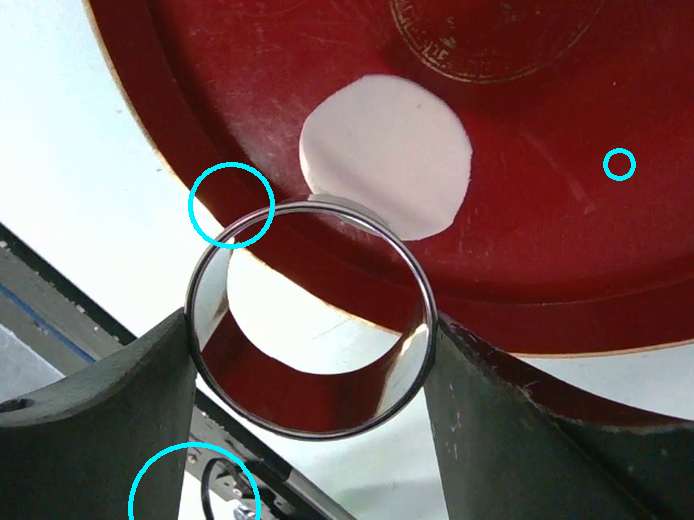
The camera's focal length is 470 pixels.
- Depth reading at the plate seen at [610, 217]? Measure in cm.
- 19.1 centimetres
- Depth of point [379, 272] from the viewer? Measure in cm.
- 24.4 centimetres
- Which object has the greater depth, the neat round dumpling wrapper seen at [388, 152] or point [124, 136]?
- point [124, 136]
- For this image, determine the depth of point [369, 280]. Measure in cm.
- 24.4 centimetres
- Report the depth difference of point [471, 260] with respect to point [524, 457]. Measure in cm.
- 15.0 centimetres
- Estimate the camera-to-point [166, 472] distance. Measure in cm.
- 9.9 centimetres
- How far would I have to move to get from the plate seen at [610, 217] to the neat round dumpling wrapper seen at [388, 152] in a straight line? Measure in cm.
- 9.7 centimetres
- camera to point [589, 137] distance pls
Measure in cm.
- 17.6 centimetres
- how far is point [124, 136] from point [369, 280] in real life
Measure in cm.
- 15.6 centimetres
